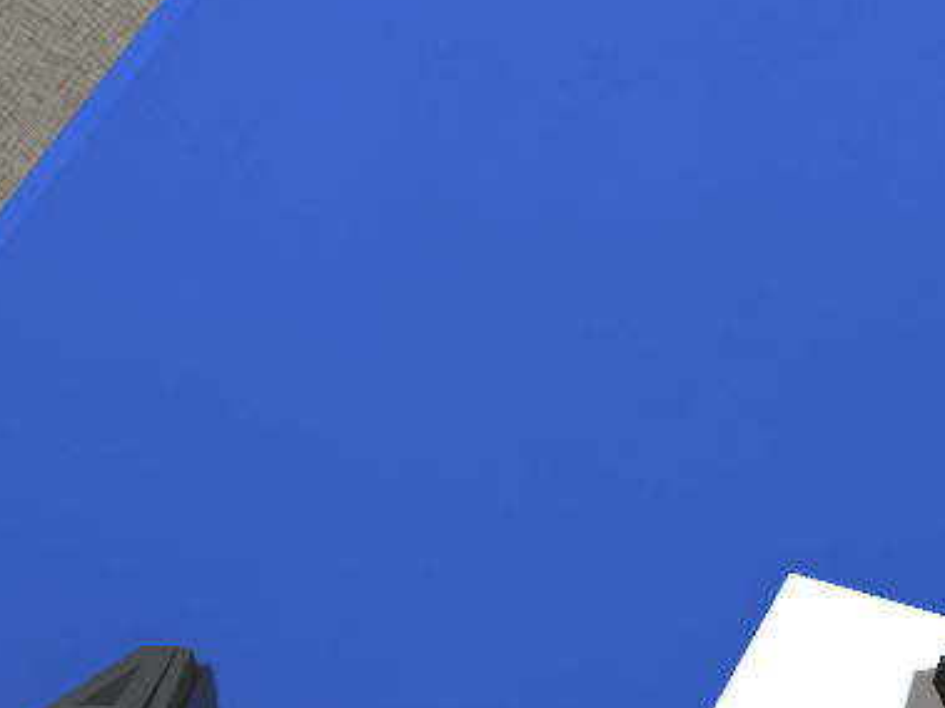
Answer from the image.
Distance of the point at <878, 56> from the gripper fingertips?
[A] 0.062 m
[B] 0.036 m
[C] 0.110 m
A
Distance of the point at <494, 310> from the gripper fingertips?
[A] 0.018 m
[B] 0.038 m
B
Distance of the point at <739, 11> from the gripper fingertips?
[A] 0.062 m
[B] 0.031 m
[C] 0.015 m
A
